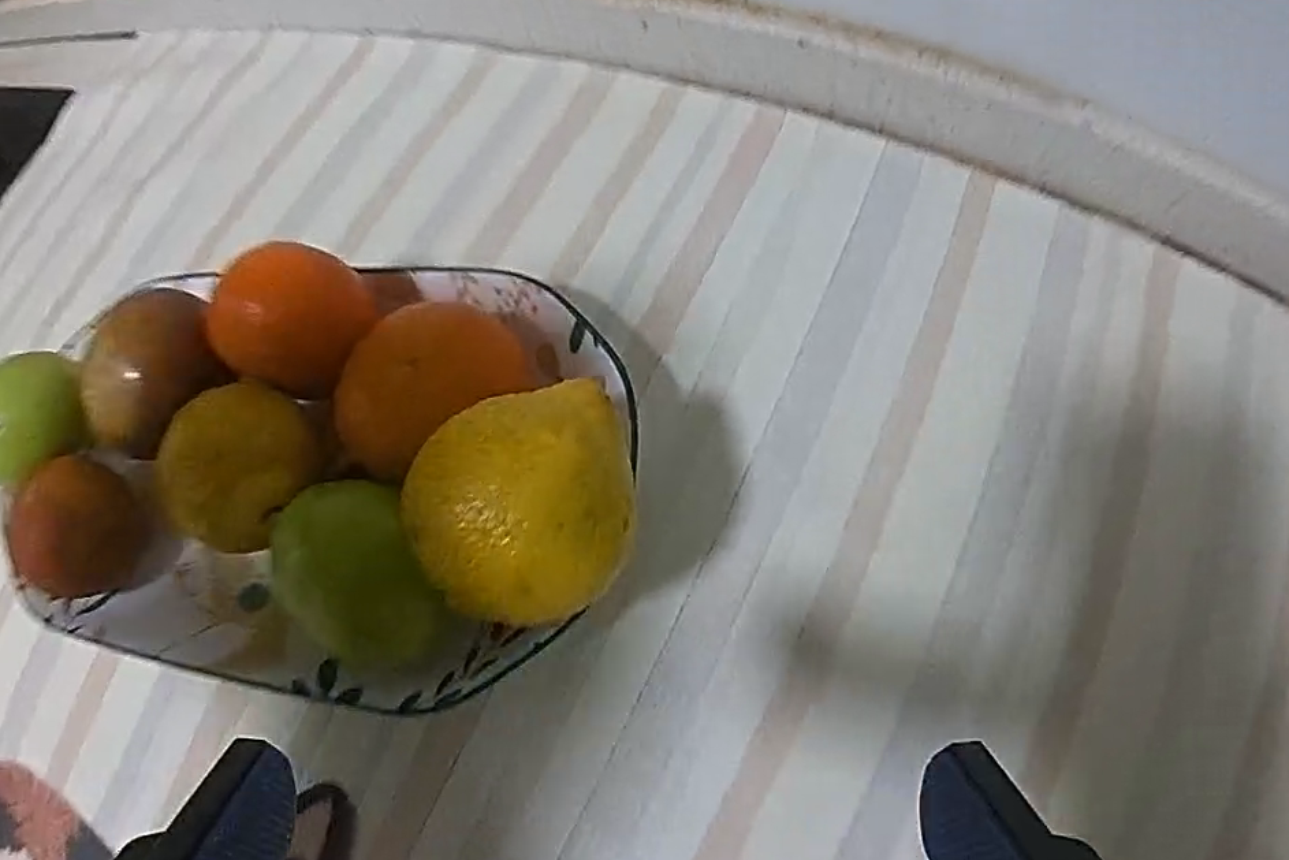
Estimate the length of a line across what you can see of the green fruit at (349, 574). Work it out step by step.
Actual size ≈ 6.2 cm
Endpoints: (307, 490), (400, 676)
Apparent size = sqrt((400 - 307)^2 + (676 - 490)^2) = 208 px
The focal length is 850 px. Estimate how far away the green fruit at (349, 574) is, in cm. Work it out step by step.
Distance from the camera = focal length * actual size / apparent size = 850 * 6.2 / 208 = 25.3 cm
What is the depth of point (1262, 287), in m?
0.27
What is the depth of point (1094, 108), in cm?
26.3
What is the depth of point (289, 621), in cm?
28.2
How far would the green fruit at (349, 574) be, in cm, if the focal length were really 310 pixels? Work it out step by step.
Distance from the camera = focal length * actual size / apparent size = 310 * 6.2 / 208 = 9.2 cm
